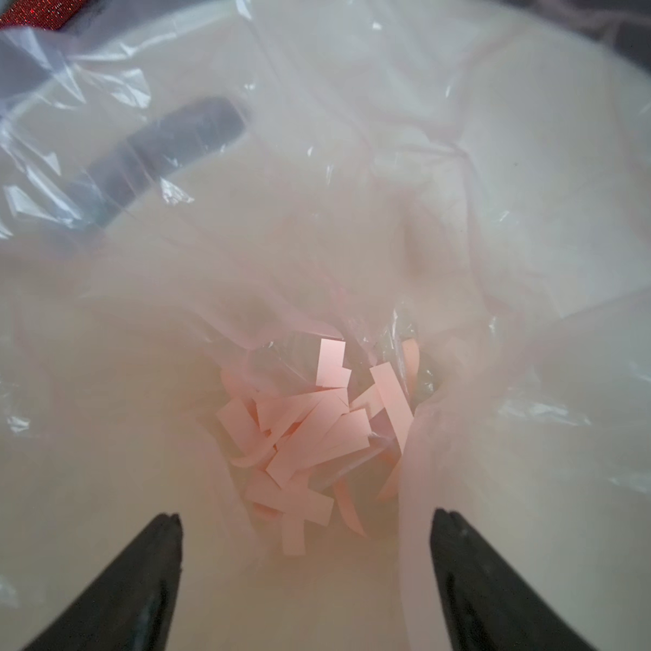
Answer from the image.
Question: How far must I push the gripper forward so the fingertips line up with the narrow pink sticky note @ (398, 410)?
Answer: 172 millimetres.

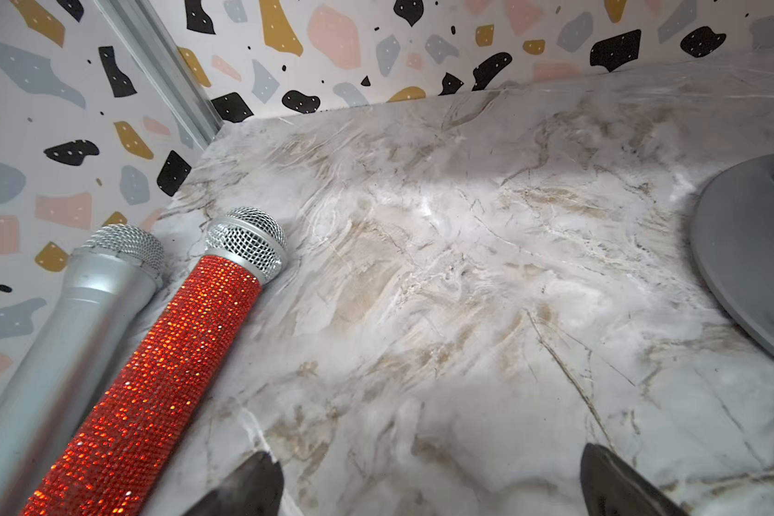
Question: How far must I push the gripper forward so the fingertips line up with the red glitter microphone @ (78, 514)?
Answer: 12 millimetres.

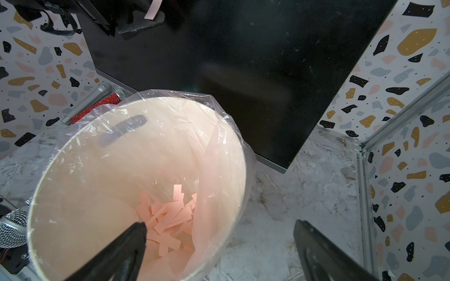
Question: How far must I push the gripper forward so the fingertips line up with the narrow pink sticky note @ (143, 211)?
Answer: 172 millimetres.

